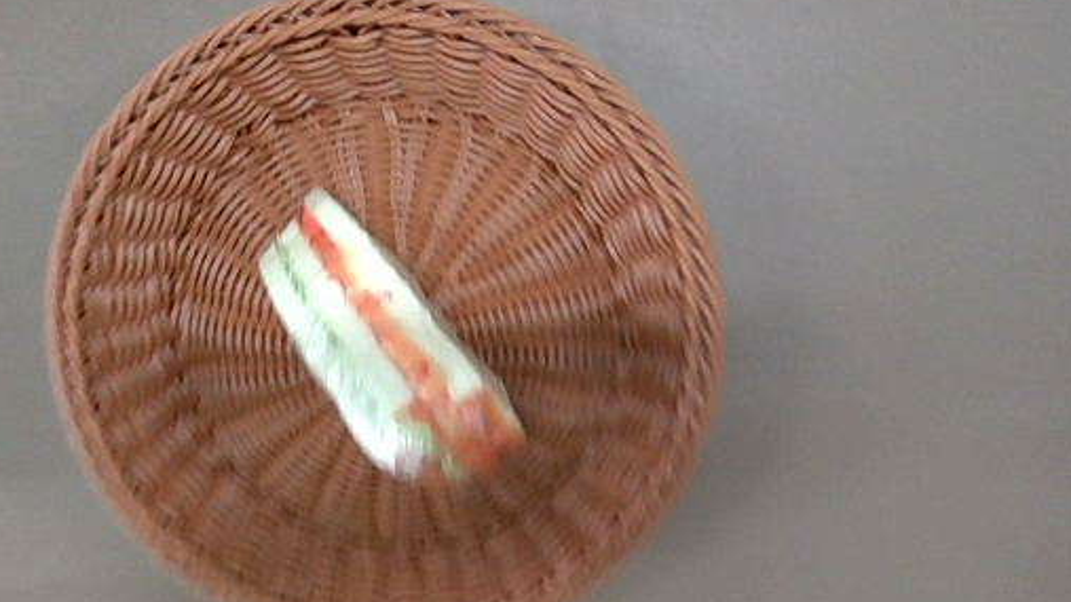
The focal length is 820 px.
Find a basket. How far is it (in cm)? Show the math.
Position in the image: (537, 210)
Edges: (145, 78), (622, 554)
Size in pixels = sqrt((622 - 145)^2 + (554 - 78)^2) = 674 px
True size ≈ 29.0 cm
Depth = focal length * true size / size in pixels = 820 * 29.0 / 674 = 35.3 cm
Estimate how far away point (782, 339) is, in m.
0.410
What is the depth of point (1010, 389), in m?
0.415
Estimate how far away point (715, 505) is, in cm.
43.2
